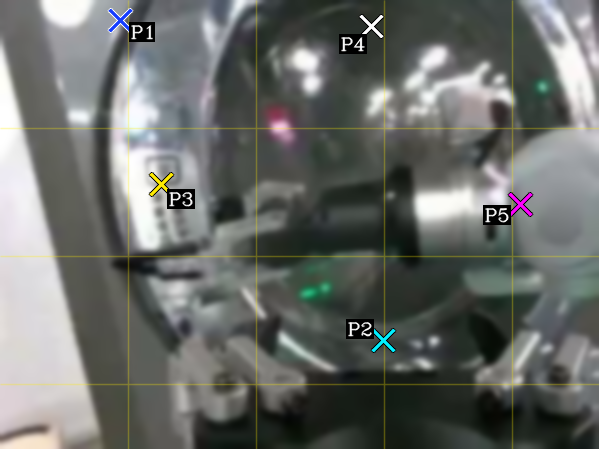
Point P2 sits 556 mm from the camera.
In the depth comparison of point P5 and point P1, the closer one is point P5.
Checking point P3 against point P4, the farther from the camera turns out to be point P4.
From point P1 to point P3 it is 156 mm.
